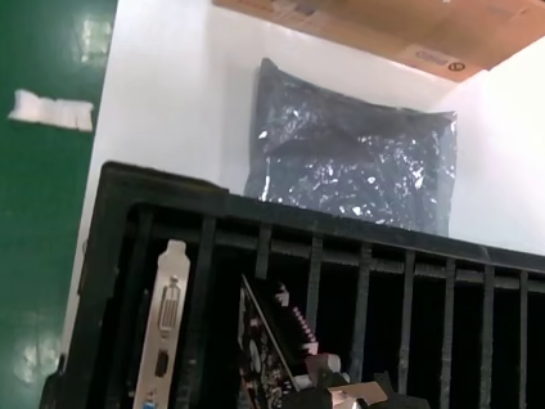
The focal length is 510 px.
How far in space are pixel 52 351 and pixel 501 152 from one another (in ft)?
2.899

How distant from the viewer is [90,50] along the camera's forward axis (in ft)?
3.673

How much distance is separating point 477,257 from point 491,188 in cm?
23.6

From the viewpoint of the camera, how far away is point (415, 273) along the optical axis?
0.382 meters

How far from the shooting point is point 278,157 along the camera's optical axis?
466 mm

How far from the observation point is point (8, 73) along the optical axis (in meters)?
1.056

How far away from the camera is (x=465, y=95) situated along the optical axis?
1.932 ft

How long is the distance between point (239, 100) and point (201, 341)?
9.90 inches

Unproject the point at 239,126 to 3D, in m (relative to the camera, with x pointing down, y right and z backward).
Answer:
(-0.075, -0.031, -0.491)

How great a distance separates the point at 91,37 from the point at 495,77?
2.850 feet

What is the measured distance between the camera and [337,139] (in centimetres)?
50.1

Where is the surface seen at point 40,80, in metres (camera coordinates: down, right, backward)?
(-0.254, -0.471, -1.074)

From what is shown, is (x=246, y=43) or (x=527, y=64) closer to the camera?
(x=246, y=43)

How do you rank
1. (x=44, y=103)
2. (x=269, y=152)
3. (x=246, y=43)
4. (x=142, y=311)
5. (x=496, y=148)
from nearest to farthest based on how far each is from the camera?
(x=142, y=311) → (x=269, y=152) → (x=246, y=43) → (x=496, y=148) → (x=44, y=103)

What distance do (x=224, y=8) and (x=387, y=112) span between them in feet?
0.650

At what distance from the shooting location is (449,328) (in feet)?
1.248

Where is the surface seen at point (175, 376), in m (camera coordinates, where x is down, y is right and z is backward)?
(0.105, -0.059, -0.316)

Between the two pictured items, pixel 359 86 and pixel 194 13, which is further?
pixel 359 86

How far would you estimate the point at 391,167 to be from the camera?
508mm

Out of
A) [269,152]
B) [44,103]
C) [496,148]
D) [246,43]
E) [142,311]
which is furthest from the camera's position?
[44,103]

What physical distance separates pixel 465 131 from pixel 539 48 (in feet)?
0.636

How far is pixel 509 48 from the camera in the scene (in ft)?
1.631

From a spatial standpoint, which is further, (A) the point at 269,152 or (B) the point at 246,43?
(B) the point at 246,43
